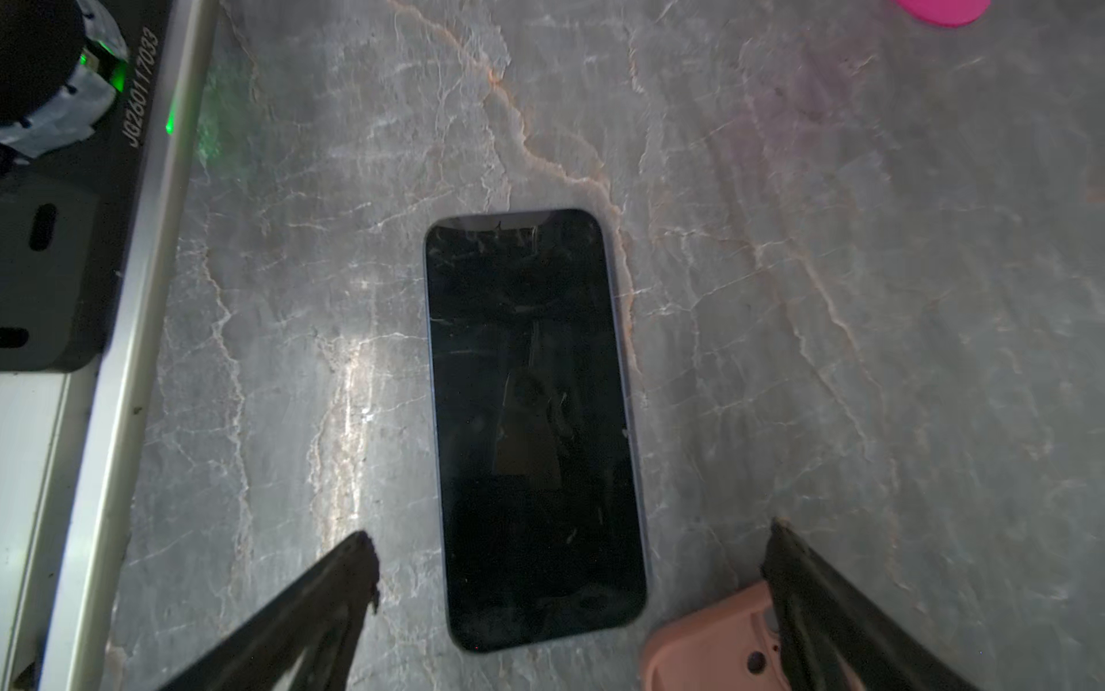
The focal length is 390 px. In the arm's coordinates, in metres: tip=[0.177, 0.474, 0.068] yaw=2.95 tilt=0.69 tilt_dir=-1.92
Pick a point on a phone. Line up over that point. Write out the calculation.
Phone: at (543, 550)
Where the gripper would land: (544, 509)
Offset right in the image ≈ 0.000 m
Offset up in the image ≈ -0.013 m
Image right, in the arm's axes = (cos(yaw), sin(yaw)) = (cos(2.95), sin(2.95)) = (-0.982, 0.190)
Image up, in the arm's axes = (-sin(yaw), cos(yaw)) = (-0.190, -0.982)
Move = offset right · image right + offset up · image up = 0.000 · (-0.982, 0.190) + (-0.013) · (-0.190, -0.982) = (0.002, 0.013) m
Target = tip + move = (0.177, 0.474) + (0.002, 0.013) = (0.179, 0.487) m
Distance to move = √(0.002² + 0.013²) = 0.013 m
Lined up already (within 0.02 m)? 0.013 < 0.02, so yes
